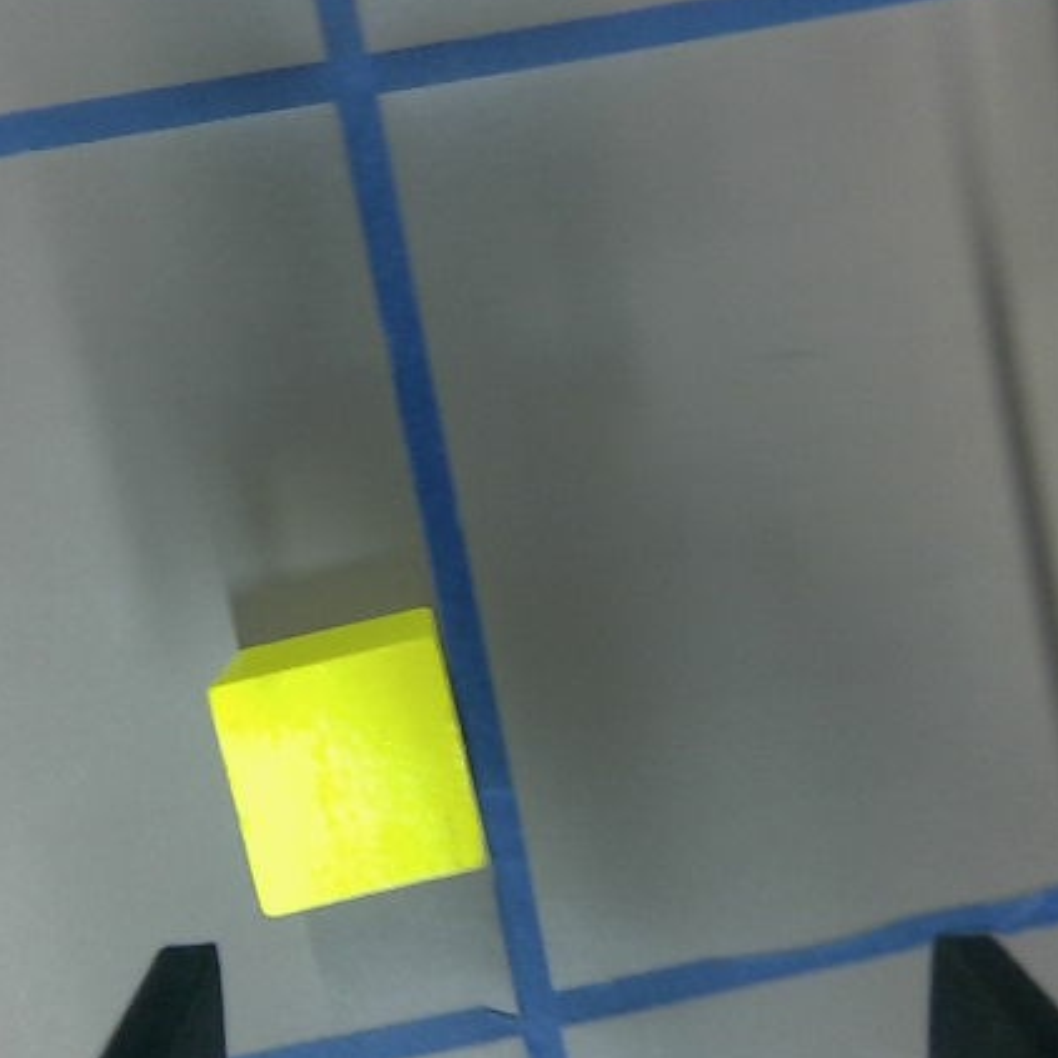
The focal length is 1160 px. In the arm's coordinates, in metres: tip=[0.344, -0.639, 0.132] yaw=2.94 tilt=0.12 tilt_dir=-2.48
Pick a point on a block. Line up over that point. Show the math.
Block: pixel (344, 763)
Going straight down, the gripper lands at: (491, 760)
Offset right in the image ≈ -0.035 m
Offset up in the image ≈ 0.011 m
Image right, in the arm's axes = (cos(yaw), sin(yaw)) = (cos(2.94), sin(2.94)) = (-0.980, 0.200)
Image up, in the arm's axes = (-sin(yaw), cos(yaw)) = (-0.200, -0.980)
Move = offset right * image right + offset up * image up = -0.035 * (-0.980, 0.200) + 0.011 * (-0.200, -0.980) = (0.032, -0.018) m
Goal = tip + move = (0.344, -0.639) + (0.032, -0.018) = (0.376, -0.657) m
Distance to move = sqrt(0.032^2 + (-0.018)^2) = 0.037 m
Lined up before the move (within 0.02 m)? 0.037 >= 0.02, so no
